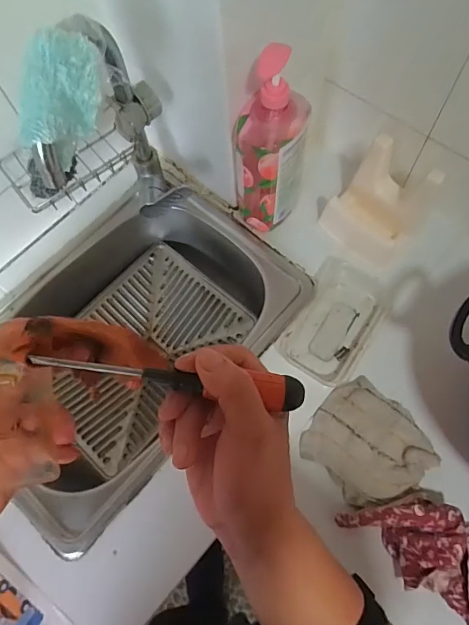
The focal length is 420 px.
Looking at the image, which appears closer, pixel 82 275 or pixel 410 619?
pixel 410 619

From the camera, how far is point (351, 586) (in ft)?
0.951

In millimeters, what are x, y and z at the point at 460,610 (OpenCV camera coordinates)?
(269, 355, 503)

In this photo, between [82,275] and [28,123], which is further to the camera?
[82,275]

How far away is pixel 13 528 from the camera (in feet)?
1.856

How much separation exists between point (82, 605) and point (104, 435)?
24.2cm

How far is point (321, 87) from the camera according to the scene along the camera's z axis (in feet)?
2.238

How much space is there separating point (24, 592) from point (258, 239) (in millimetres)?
602

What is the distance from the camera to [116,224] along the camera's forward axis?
0.738 metres

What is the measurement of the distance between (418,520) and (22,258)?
72.1cm

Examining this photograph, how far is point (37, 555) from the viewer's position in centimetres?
55.7

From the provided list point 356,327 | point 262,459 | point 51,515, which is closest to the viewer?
point 262,459

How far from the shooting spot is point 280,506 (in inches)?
11.20

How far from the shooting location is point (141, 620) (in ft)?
1.745

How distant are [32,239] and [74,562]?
0.510m

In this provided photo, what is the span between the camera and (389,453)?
0.571 meters

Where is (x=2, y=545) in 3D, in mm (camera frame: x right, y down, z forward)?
(-306, 308, 559)

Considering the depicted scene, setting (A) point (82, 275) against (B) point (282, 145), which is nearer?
(B) point (282, 145)

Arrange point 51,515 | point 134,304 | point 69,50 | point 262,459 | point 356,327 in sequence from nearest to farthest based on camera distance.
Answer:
1. point 262,459
2. point 69,50
3. point 51,515
4. point 356,327
5. point 134,304

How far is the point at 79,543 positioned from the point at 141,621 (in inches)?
4.92

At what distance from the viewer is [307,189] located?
783 mm

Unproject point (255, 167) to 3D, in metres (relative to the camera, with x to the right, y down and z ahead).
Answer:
(0.029, -0.197, 0.573)

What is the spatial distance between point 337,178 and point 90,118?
1.560 feet
